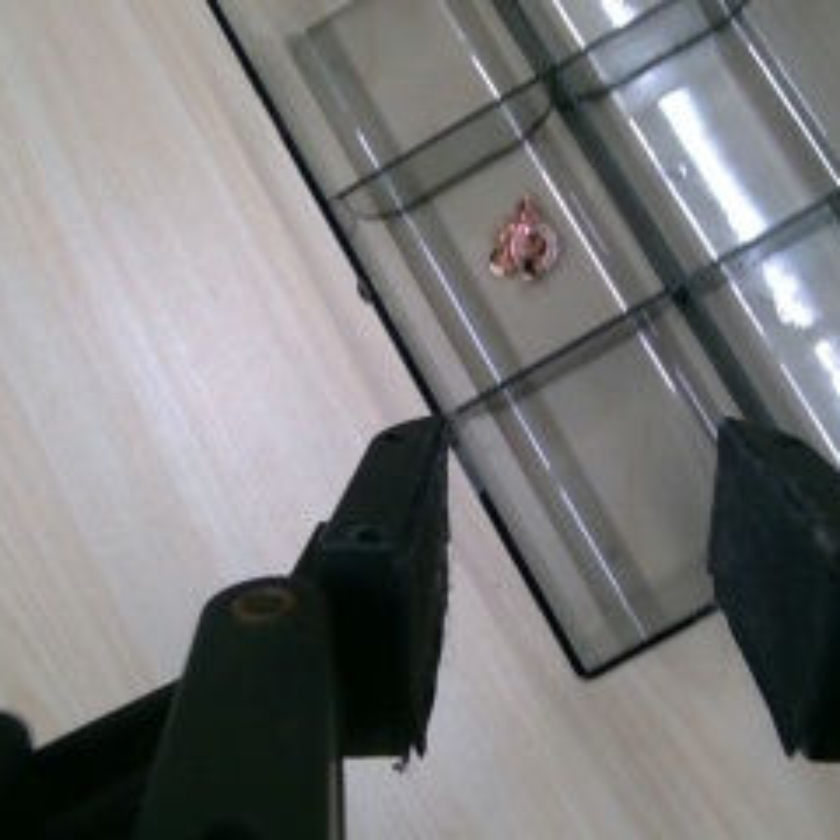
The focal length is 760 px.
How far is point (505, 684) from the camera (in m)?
0.194
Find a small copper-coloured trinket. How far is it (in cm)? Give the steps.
Location: (526, 253)
Opposite edges: (519, 274), (538, 206)
Size in the image = √((538 - 519)² + (274 - 206)²) = 71 px
Actual size ≈ 1.9 cm
Distance = focal length · actual size / size in the image = 760 · 1.9 / 71 = 20.3 cm
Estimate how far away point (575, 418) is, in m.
0.197
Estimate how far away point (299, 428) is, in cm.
20.4
